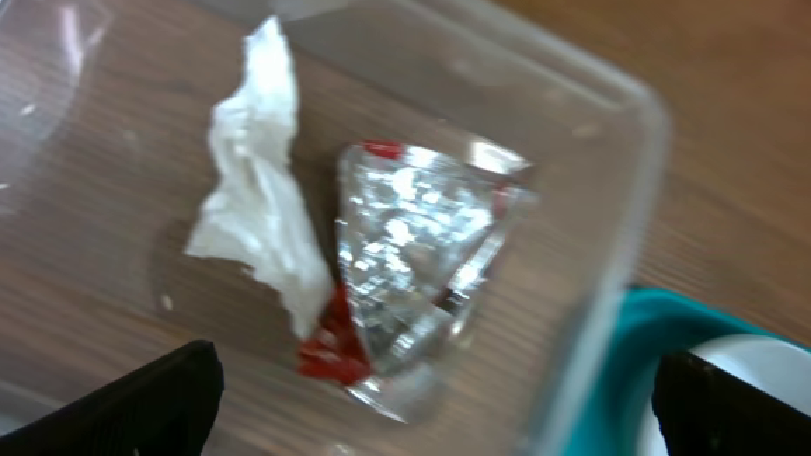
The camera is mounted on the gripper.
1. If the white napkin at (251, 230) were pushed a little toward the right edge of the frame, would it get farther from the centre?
no
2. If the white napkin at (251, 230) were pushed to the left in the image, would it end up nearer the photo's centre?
no
